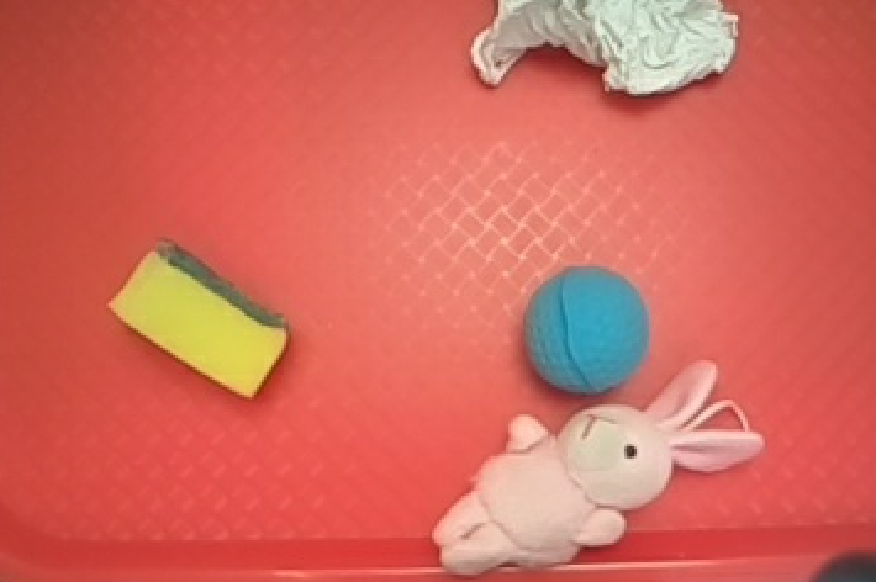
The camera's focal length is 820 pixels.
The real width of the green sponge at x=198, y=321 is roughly three centimetres.
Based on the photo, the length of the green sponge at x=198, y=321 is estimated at five centimetres.
